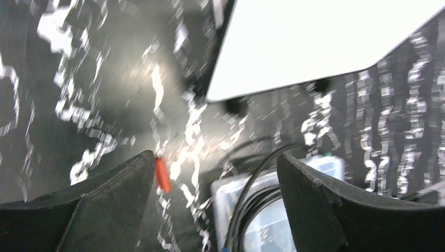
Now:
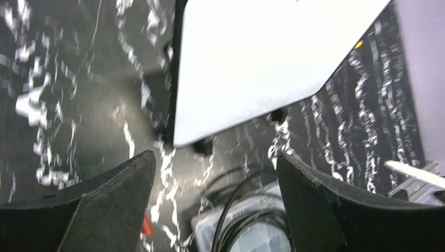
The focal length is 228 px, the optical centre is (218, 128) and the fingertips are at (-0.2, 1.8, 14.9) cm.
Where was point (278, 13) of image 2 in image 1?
out of view
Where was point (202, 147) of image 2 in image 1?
[235, 107]
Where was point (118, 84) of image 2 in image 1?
[152, 20]
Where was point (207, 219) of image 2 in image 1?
[229, 185]
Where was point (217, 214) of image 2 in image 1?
[241, 182]
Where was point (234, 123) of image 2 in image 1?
[273, 87]
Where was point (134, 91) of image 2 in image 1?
[168, 31]
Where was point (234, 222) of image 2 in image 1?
[259, 193]
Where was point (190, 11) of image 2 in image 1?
out of view
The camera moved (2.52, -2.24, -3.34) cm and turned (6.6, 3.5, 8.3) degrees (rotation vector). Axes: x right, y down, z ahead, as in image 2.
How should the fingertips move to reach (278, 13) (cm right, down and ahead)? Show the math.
Match in image 1: out of view, so can't triangulate
Depth by eye ≈ 19.6 cm
Right of the camera = (x - centre x) * depth / focal length = (278 - 218) * 19.6 / 228 = 5.2 cm
Down from the camera = (y - centre y) * depth / focal length = (13 - 128) * 19.6 / 228 = -9.9 cm
From the fingertips = (right, down, depth) - fingertips = (5.2, -9.9, 19.6) - (-0.2, 1.8, 14.9) = (5.4, -11.7, 4.7) cm
Is that point where the fingertips would close? no
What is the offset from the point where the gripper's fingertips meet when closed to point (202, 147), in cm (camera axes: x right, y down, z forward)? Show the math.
Match in image 1: (235, 107)
Lens distortion: small
With the camera's turn undone = (235, 107) rotated by (-6.6, -3.5, -8.3) degrees = (220, 132)
Disparity in x = 220 - 202 = 18 px
Pixels from centre = 220 - 218 = 2 px
Depth = (focal length * move right - pixels from centre * move ahead) / disparity = (228 * 2.52 - 2 * (-3.34)) / 18 = (574.56 - (-6.68)) / 18 = 581.24 / 18 = 32.3 cm
Right of the camera = (x - centre x) * depth / focal length = (202 - 218) * 32.3 / 228 = -2.3 cm
Down from the camera = (y - centre y) * depth / focal length = (147 - 128) * 32.3 / 228 = 2.7 cm
From the fingertips = (right, down, depth) - fingertips = (-2.3, 2.7, 32.3) - (-0.2, 1.8, 14.9) = (-2.1, 0.9, 17.4) cm
Is that point where the fingertips would close? no
